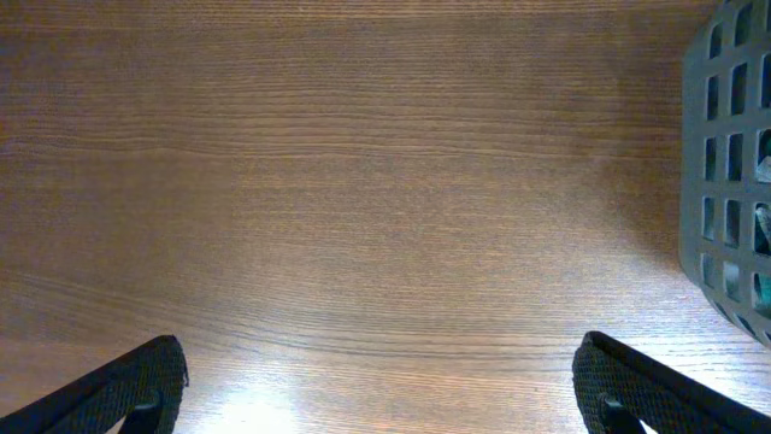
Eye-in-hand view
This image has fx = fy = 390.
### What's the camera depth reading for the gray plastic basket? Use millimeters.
Approx. 215 millimetres

